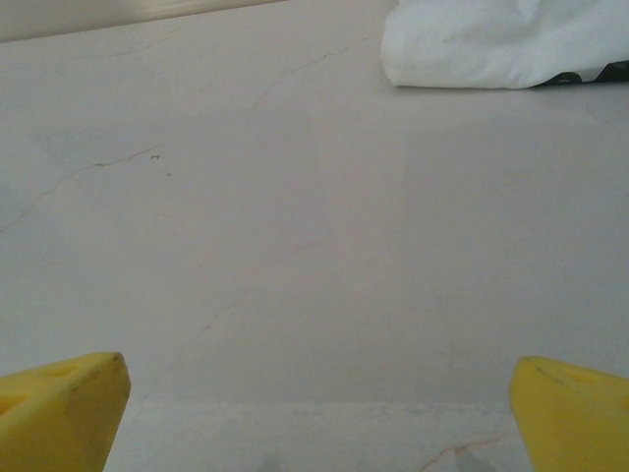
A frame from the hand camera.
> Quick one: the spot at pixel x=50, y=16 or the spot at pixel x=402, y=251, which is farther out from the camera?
The spot at pixel x=50, y=16
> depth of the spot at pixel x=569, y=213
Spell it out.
Eighteen centimetres
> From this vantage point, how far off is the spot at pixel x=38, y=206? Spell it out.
Twenty-five centimetres
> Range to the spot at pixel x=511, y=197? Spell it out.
Nineteen centimetres
